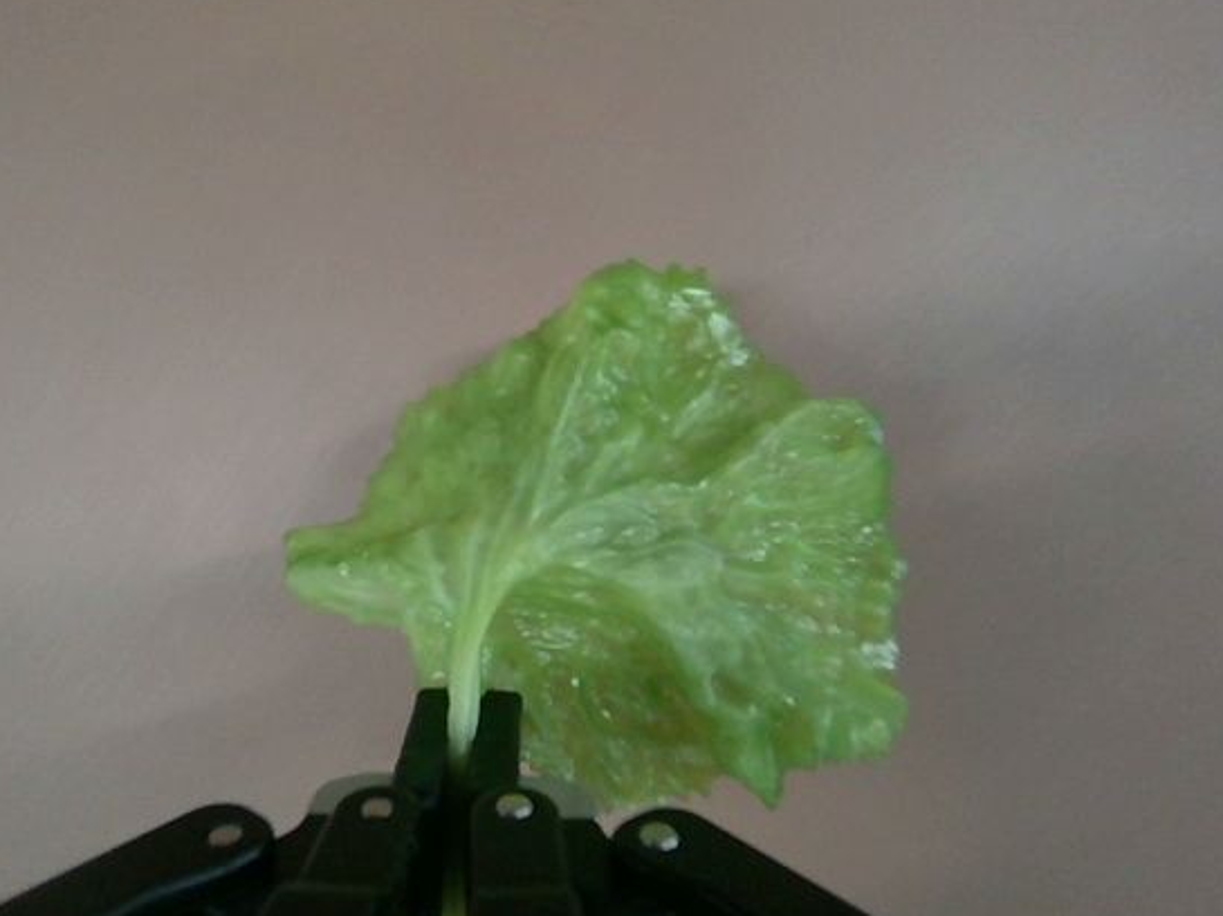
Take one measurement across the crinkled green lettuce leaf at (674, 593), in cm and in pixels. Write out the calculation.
True span ≈ 9.7 cm
Edge pixels: (461, 380), (839, 758)
Span in pixels = √((839 − 461)² + (758 − 380)²) = 535 px
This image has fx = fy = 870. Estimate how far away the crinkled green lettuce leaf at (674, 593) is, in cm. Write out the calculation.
Depth = focal length × true span ÷ span in pixels = 870 × 9.7 ÷ 535 = 15.8 cm
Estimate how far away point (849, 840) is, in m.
0.247
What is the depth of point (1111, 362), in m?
0.246
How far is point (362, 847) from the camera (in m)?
0.111
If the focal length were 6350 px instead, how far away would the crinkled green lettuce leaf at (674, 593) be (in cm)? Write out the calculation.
Depth = focal length × true span ÷ span in pixels = 6350 × 9.7 ÷ 535 = 115.1 cm
